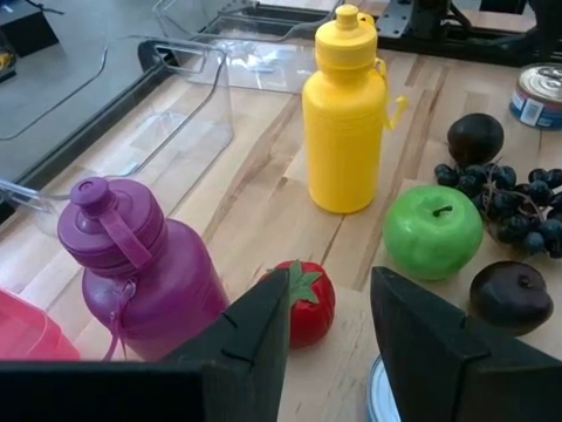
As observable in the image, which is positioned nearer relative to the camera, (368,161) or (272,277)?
(272,277)

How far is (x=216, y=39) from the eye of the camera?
2.251 ft

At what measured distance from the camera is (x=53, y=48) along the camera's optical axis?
110.81 inches

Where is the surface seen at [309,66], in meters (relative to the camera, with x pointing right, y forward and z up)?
(0.046, 0.597, 0.228)

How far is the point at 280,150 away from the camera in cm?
47.7

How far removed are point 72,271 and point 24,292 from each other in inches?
1.86

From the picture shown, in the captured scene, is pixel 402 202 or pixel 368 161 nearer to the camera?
pixel 402 202

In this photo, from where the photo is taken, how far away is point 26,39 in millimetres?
2735

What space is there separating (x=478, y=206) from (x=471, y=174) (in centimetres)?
3.4

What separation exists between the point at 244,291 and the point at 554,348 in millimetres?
263

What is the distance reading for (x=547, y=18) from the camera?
1.328 feet

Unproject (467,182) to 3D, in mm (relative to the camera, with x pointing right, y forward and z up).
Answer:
(187, 370, 29)

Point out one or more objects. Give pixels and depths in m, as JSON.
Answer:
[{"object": "small red tomato", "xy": [301, 300], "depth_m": 0.275}]

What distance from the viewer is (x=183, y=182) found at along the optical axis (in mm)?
457

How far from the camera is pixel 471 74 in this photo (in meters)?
0.546

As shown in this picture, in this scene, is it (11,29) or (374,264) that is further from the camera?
(11,29)

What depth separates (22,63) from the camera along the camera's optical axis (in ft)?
8.825

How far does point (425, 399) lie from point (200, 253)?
16.7cm
